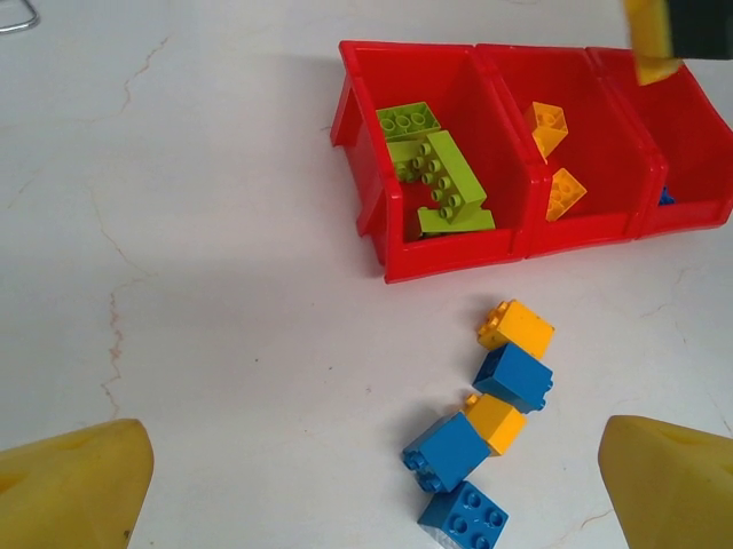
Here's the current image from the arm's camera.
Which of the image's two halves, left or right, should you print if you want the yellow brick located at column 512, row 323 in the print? Right.
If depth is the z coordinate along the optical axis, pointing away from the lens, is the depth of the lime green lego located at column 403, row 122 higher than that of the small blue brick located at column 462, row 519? Yes.
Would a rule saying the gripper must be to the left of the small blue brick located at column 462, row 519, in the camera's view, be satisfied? Yes.
